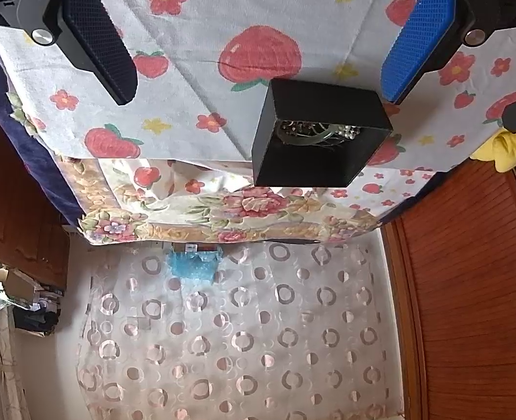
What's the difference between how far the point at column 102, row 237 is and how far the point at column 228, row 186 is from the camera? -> 0.283 m.
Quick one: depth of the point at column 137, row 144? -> 0.361 m.
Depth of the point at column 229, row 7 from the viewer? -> 0.204 m.
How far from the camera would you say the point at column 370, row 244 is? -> 2.387 m.
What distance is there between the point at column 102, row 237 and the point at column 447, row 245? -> 1.529 m.
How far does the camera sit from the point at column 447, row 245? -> 1.051 m.
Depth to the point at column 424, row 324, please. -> 1.152 m.
